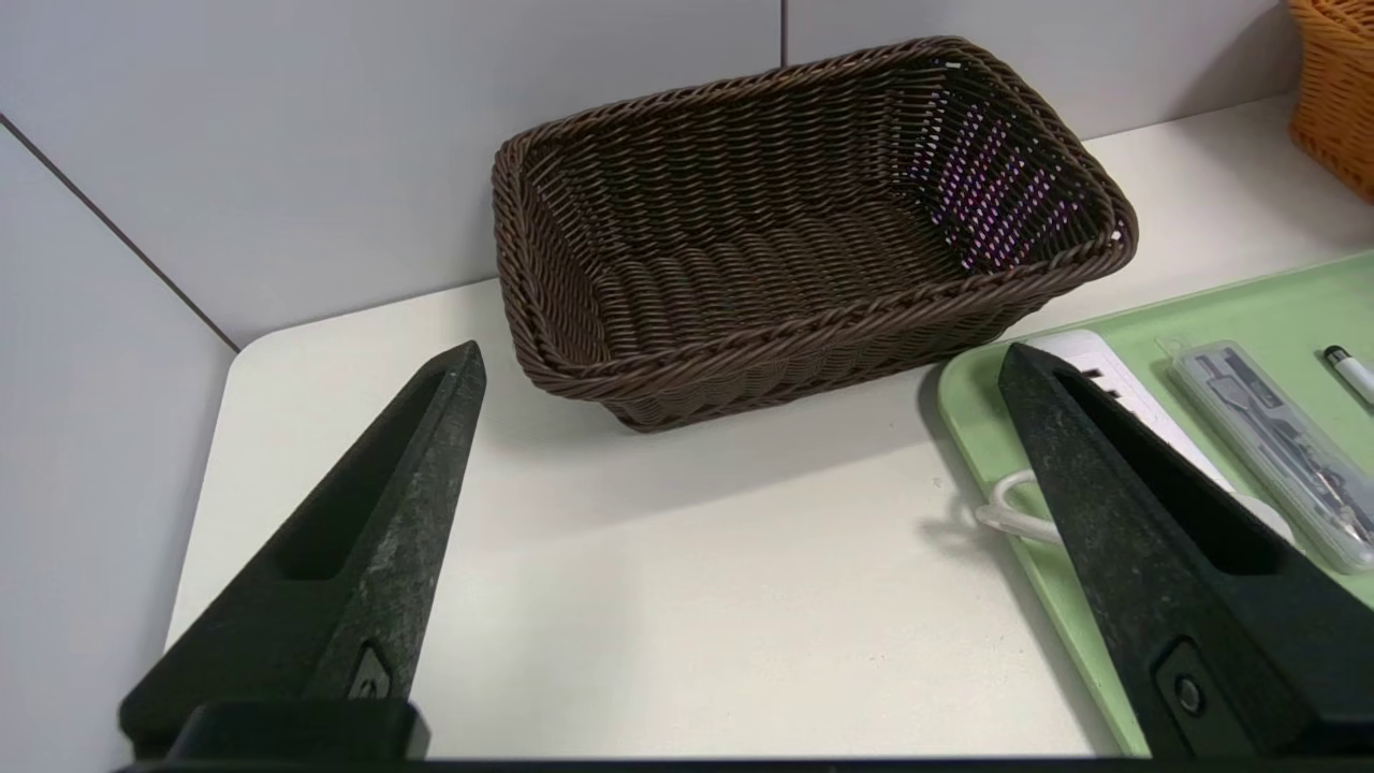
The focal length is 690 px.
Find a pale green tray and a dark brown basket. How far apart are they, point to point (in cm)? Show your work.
Pale green tray: at (1295, 312), depth ~ 38.7 cm
Dark brown basket: at (789, 229), depth ~ 46.8 cm
Difference in the image plane ~ 28.1 cm
Depth difference = 46.8 - 38.7 = 8.1 cm
Distance = sqrt(difference in the image plane**2 + depth difference**2) = sqrt(28.1**2 + 8.1**2) = 29.2 cm
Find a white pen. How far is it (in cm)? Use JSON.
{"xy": [1353, 372], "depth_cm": 35.5}
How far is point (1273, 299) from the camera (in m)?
0.394
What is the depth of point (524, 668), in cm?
32.7
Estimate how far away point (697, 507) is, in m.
0.365
